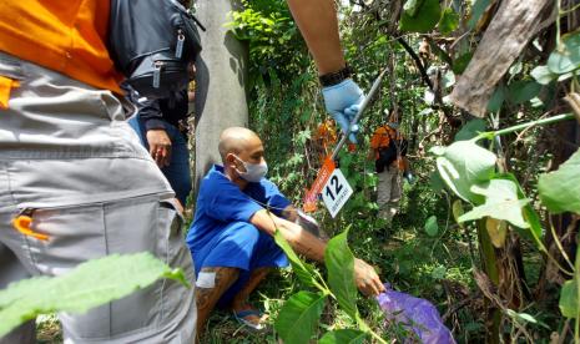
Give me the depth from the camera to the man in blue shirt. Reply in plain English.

I'd estimate 3.28m.

